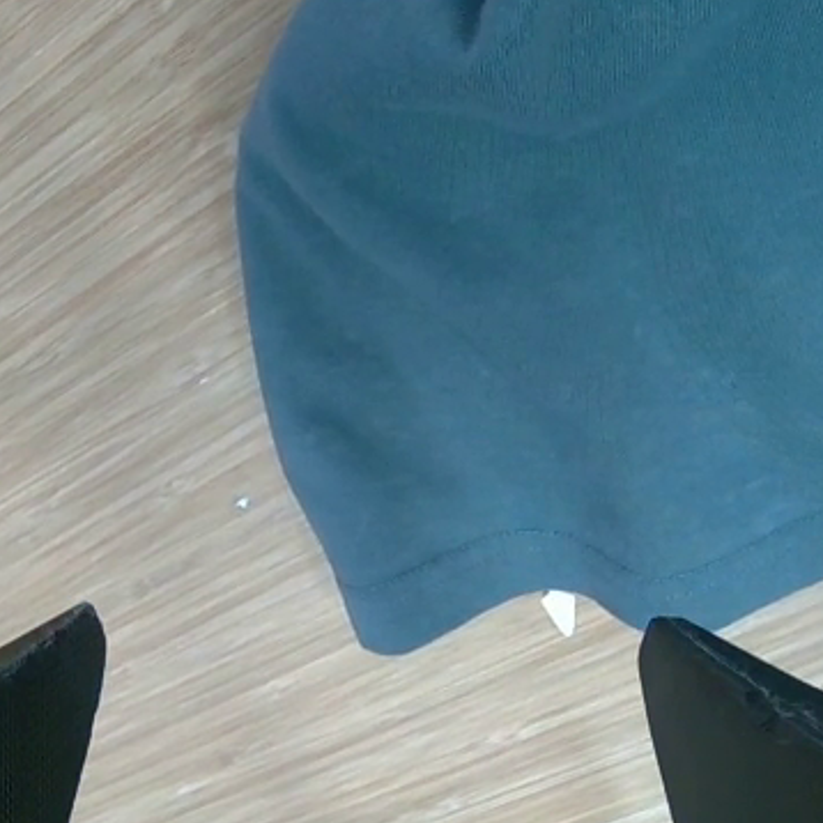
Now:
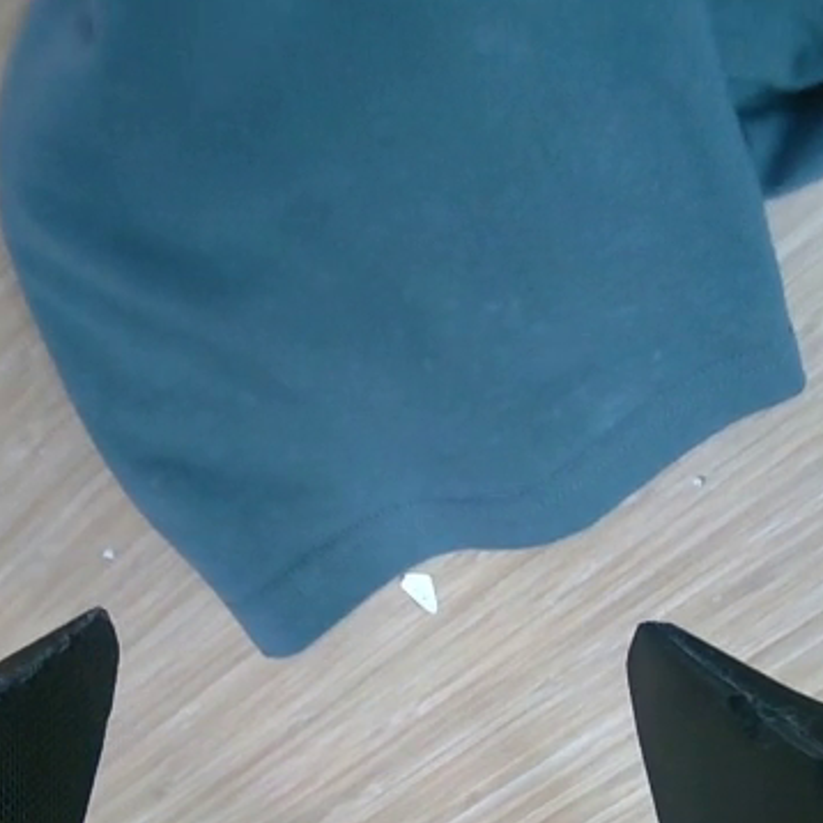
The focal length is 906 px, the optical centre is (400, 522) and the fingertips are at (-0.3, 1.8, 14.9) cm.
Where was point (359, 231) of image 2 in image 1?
[617, 247]
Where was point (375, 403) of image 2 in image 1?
[574, 432]
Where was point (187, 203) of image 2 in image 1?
[449, 163]
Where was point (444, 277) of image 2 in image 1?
[676, 328]
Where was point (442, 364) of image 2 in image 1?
[649, 417]
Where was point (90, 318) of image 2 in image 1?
[308, 252]
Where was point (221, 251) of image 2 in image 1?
[470, 226]
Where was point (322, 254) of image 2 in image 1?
[572, 263]
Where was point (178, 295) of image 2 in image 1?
[407, 253]
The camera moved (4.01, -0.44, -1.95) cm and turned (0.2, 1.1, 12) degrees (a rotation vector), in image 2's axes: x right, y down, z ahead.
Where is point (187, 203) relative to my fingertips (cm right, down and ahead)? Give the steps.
In image 1: (449, 163)
Lens distortion: small
Without the rotation = (449, 163) rotated by (-0.2, -1.1, -12) degrees = (356, 166)
Disparity in x = 356 - 187 = 169 px
Pixels from centre = 356 - 400 = -44 px
Depth = (focal length * move right - pixels from centre * move ahead) / disparity = (906 * 4.01 - (-44) * (-1.95)) / 169 = (3633.06 - 85.8) / 169 = 3547.26 / 169 = 21.0 cm
Right of the camera = (x - centre x) * depth / focal length = (187 - 400) * 21.0 / 906 = -4.9 cm
Down from the camera = (y - centre y) * depth / focal length = (203 - 522) * 21.0 / 906 = -7.4 cm
Offset = (right, down, depth) - fingertips = (-4.9, -7.4, 21.0) - (-0.3, 1.8, 14.9) = (-4.6, -9.2, 6.1) cm
Between the fingers? no
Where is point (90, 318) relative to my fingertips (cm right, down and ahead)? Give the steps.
In image 1: (308, 252)
Lens distortion: small
Without the rotation = (308, 252) rotated by (-0.2, -1.1, -12) degrees = (237, 282)
Disparity in x = 237 - 90 = 147 px
Pixels from centre = 237 - 400 = -163 px
Depth = (focal length * move right - pixels from centre * move ahead) / disparity = (906 * 4.01 - (-163) * (-1.95)) / 147 = (3633.06 - 317.85) / 147 = 3315.21 / 147 = 22.6 cm
Right of the camera = (x - centre x) * depth / focal length = (90 - 400) * 22.6 / 906 = -7.7 cm
Down from the camera = (y - centre y) * depth / focal length = (318 - 522) * 22.6 / 906 = -5.1 cm
Offset = (right, down, depth) - fingertips = (-7.7, -5.1, 22.6) - (-0.3, 1.8, 14.9) = (-7.4, -6.9, 7.7) cm
Between the fingers? no
